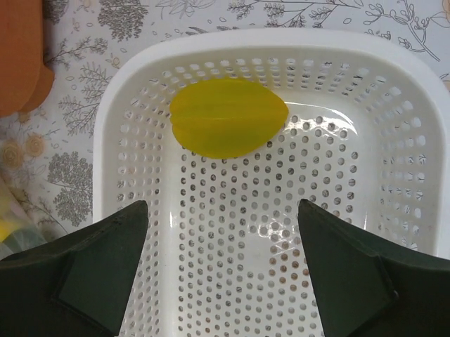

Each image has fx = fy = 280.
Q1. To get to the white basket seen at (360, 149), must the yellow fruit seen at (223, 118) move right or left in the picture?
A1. Right.

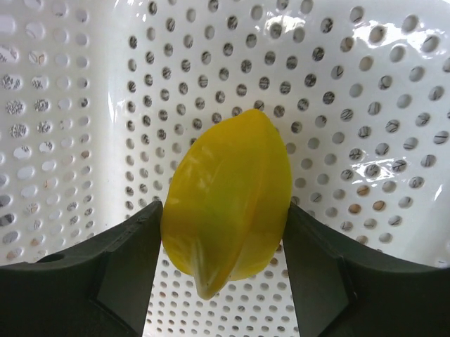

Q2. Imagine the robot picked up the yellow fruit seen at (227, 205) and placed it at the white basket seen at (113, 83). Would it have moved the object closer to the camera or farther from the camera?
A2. Farther.

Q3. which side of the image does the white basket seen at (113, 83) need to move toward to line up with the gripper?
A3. Right.

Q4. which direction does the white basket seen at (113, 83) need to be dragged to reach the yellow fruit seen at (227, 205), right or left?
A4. Right.

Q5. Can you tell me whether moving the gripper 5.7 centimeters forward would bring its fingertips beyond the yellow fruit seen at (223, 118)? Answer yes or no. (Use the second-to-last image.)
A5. No.

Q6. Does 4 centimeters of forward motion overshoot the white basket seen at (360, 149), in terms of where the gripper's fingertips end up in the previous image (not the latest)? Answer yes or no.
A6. No.

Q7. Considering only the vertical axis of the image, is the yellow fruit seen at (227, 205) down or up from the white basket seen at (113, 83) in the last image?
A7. Down.

